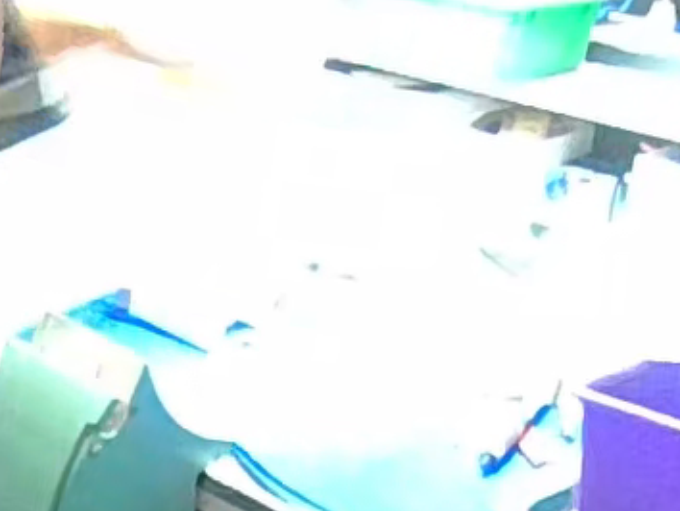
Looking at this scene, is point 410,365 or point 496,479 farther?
point 410,365

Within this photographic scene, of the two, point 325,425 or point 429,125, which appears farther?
point 429,125

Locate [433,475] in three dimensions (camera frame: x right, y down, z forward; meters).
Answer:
(0.048, 0.112, 0.542)

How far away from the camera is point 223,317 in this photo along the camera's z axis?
68.5cm

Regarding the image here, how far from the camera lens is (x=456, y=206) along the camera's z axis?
0.92 metres

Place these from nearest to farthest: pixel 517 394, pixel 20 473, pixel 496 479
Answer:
pixel 20 473 < pixel 496 479 < pixel 517 394

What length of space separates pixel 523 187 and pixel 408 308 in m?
0.25

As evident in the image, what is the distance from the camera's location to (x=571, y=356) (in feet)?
2.08

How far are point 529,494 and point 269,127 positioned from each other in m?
0.50

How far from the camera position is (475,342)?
66.1 cm

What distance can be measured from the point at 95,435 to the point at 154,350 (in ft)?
0.57

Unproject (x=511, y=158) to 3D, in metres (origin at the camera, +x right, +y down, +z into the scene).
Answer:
(0.148, -0.084, 0.920)

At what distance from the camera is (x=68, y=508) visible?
46.9 centimetres

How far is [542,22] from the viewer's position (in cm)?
81.4

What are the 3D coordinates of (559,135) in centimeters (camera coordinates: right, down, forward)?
(19.1, -10.4, 92.7)

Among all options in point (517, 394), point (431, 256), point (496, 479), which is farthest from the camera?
point (431, 256)

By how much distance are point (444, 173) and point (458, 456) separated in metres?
0.41

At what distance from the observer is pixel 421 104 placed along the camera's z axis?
94.0 cm

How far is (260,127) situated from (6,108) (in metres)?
0.37

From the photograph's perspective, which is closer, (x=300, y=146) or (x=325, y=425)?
(x=325, y=425)

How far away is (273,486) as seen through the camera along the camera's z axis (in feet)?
1.72

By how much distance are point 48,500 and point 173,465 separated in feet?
0.21

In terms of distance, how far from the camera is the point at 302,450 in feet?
1.84
